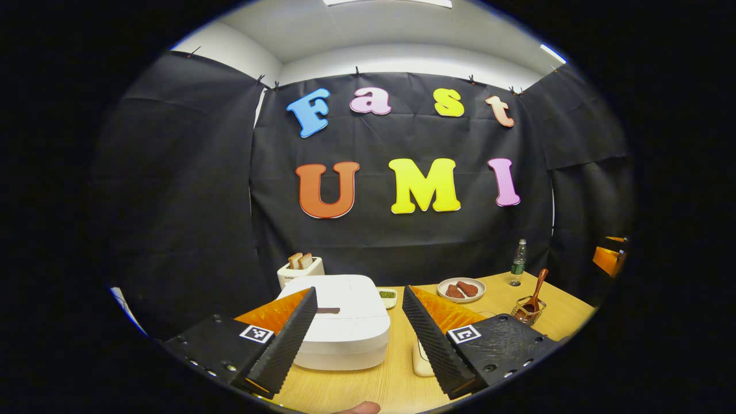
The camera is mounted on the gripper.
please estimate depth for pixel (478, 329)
5.8 cm

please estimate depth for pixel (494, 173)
79.4 cm

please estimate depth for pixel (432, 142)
84.4 cm

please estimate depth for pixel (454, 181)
83.0 cm

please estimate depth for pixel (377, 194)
84.7 cm

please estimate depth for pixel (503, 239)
78.9 cm

